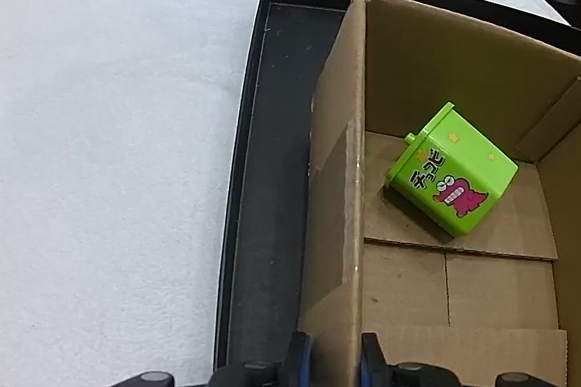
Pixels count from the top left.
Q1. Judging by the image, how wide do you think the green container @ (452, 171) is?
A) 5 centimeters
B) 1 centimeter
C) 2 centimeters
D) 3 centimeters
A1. A

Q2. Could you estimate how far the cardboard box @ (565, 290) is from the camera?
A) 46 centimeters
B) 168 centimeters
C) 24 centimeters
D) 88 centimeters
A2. C

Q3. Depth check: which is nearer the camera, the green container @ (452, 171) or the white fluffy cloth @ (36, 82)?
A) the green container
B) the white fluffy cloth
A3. A

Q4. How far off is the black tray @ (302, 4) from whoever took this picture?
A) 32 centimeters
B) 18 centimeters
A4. A

